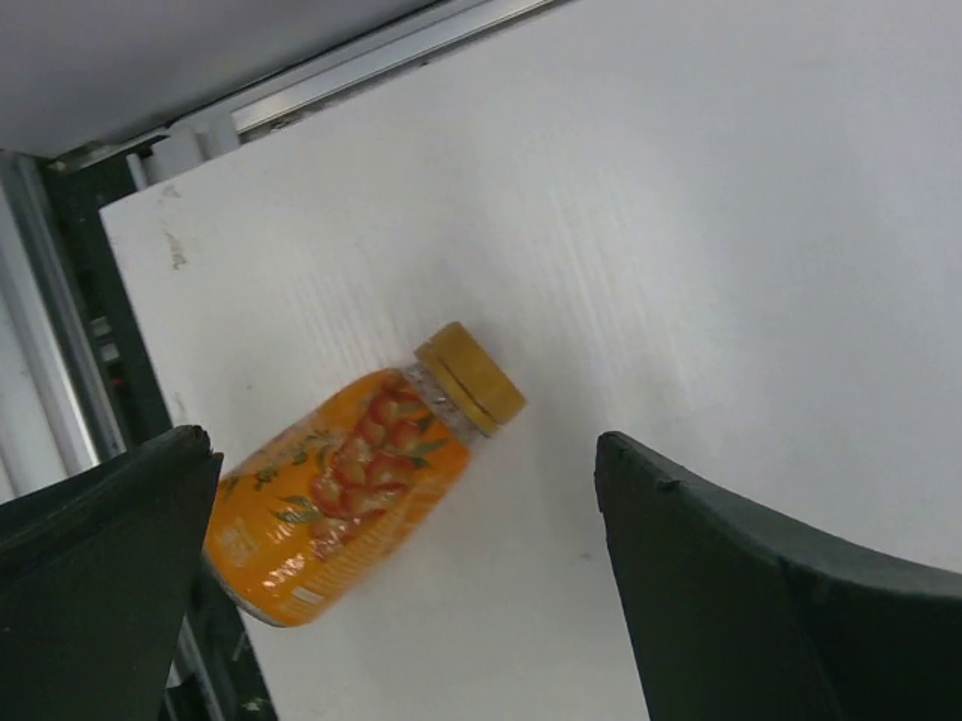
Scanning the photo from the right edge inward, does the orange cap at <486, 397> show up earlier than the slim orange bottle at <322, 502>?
yes

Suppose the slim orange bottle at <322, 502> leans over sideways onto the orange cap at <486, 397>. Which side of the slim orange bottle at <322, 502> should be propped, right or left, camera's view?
right

